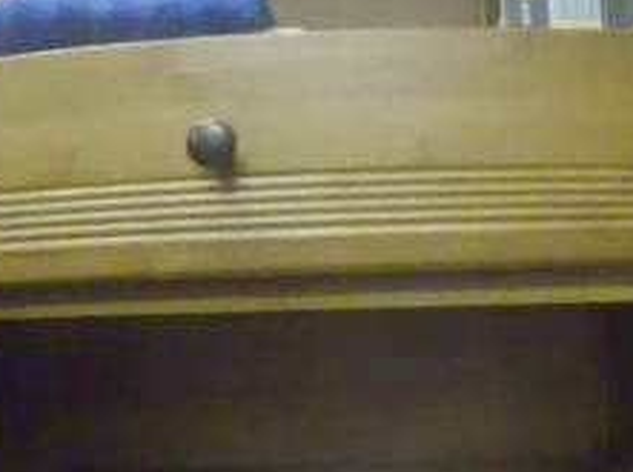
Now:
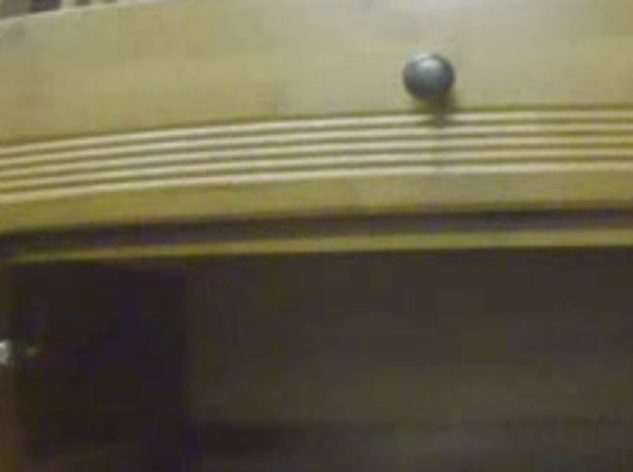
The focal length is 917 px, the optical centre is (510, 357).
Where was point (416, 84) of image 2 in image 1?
[199, 151]
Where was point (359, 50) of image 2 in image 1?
[152, 114]
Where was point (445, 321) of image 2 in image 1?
[283, 365]
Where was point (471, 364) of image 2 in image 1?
[309, 407]
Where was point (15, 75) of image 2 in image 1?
out of view
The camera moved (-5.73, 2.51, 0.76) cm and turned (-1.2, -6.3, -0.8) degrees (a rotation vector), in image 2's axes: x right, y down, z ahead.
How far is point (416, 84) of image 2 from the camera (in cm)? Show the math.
Same point in image 1: (199, 151)
Lens distortion: too large to triangulate
Estimated depth ≈ 43.4 cm
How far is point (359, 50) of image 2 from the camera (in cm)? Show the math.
Same point in image 1: (152, 114)
Lens distortion: too large to triangulate
Estimated depth ≈ 44.3 cm
